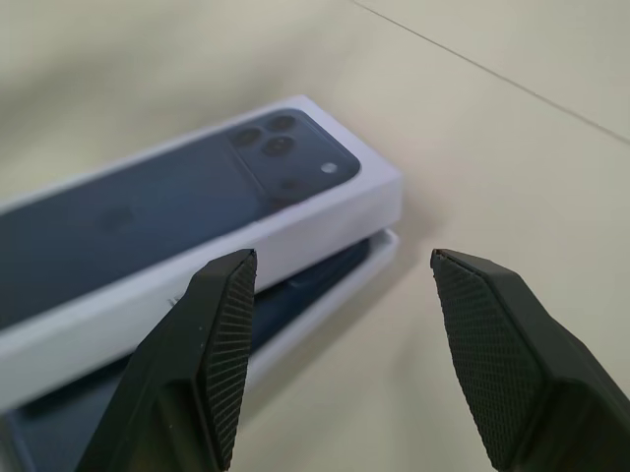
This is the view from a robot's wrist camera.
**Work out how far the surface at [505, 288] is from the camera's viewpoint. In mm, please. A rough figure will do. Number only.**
73

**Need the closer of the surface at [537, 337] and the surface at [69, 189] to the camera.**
surface at [537, 337]

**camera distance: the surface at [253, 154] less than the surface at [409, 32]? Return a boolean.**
true

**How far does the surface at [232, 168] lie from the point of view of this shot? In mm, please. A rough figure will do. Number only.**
154

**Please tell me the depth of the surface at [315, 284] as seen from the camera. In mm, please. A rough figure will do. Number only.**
146

